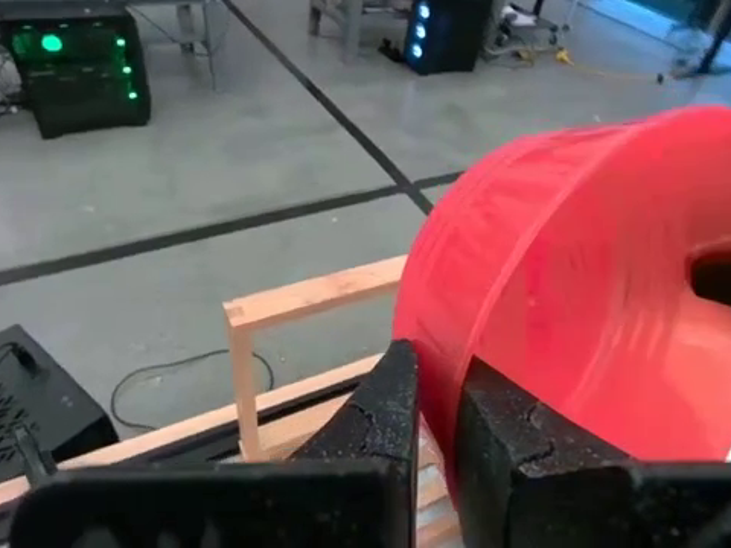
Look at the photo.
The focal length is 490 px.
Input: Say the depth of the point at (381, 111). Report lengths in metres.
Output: 2.949 m from the camera.
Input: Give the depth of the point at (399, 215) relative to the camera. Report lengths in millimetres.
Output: Around 2188 mm.
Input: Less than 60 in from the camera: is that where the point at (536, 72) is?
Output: nope
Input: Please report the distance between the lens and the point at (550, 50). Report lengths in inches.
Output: The camera is 166.1 in from the point at (550, 50).
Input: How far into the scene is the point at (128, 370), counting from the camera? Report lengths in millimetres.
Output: The camera is 1442 mm from the point at (128, 370).
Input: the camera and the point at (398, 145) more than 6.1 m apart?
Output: nope
